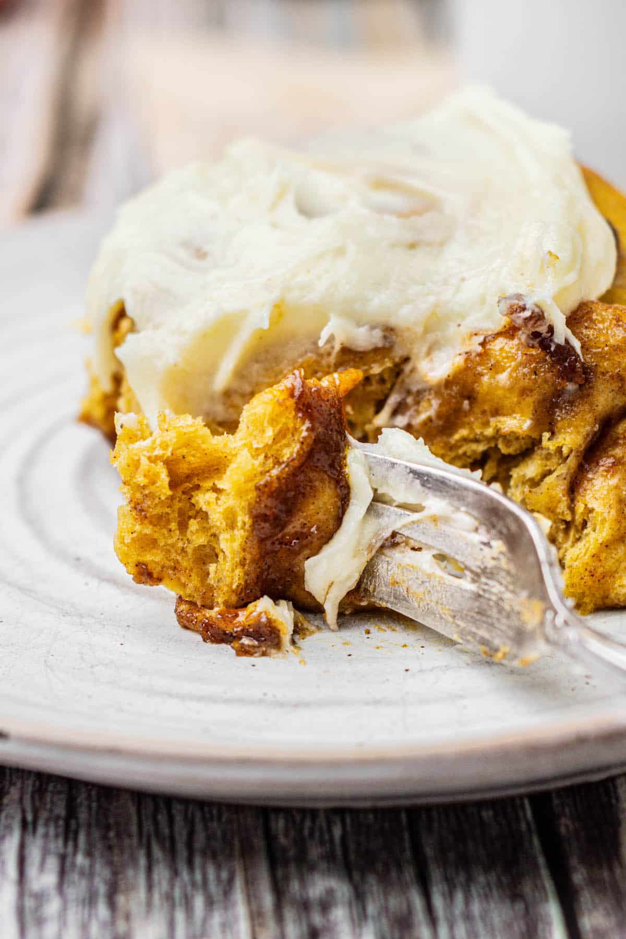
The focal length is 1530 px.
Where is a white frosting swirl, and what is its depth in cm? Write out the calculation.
Pixel: (346, 253)
Edge pixels: (91, 314), (587, 193)
Apparent span = sqrt((587 - 91)^2 + (314 - 193)^2) = 511 px
Physical span: about 8.0 cm
Depth = focal length * physical span / apparent span = 1530 * 8.0 / 511 = 24.0 cm
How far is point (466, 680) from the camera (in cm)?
19.8
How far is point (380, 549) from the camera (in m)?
0.213
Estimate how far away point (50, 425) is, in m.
0.295
